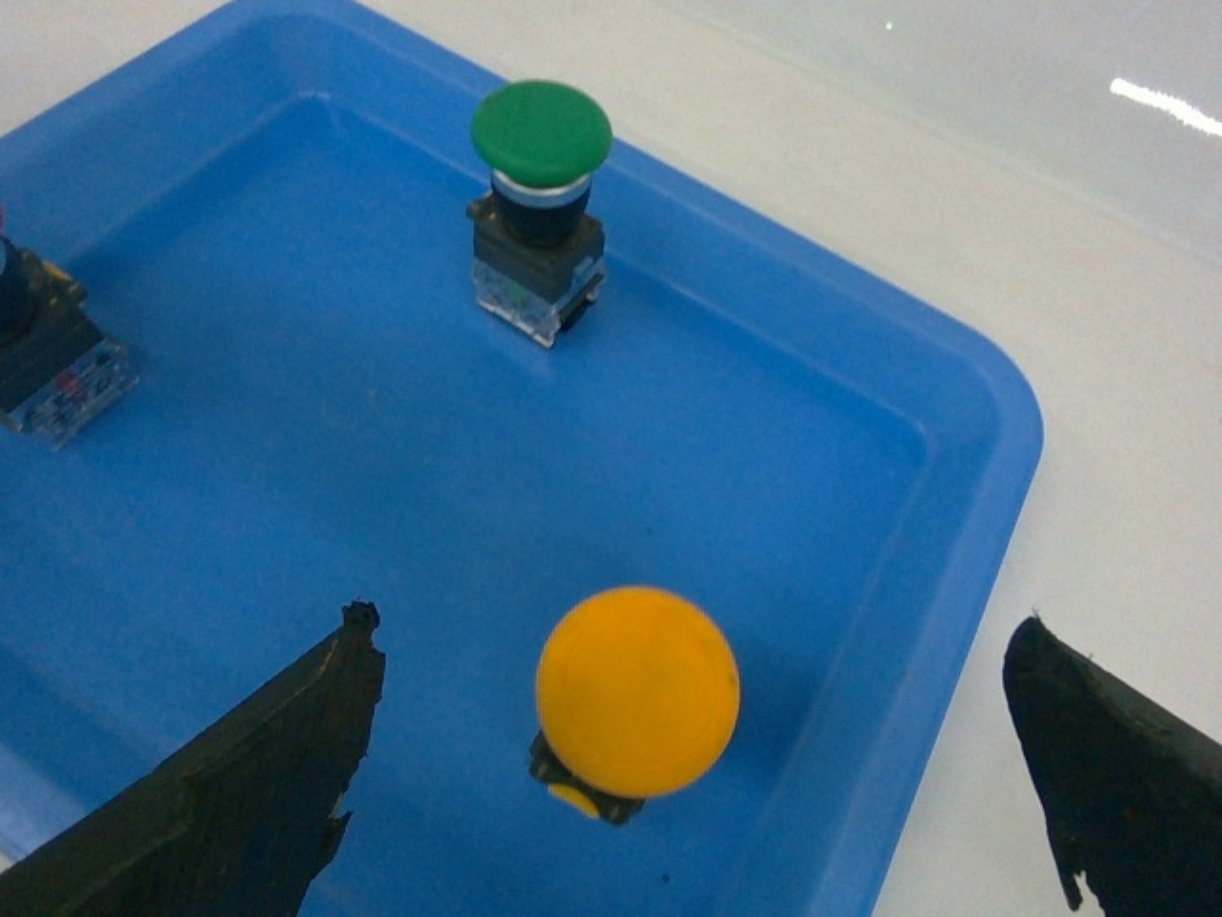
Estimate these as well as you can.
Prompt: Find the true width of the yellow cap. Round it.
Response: 4 centimeters

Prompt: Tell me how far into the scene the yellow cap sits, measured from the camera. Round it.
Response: 14 centimeters

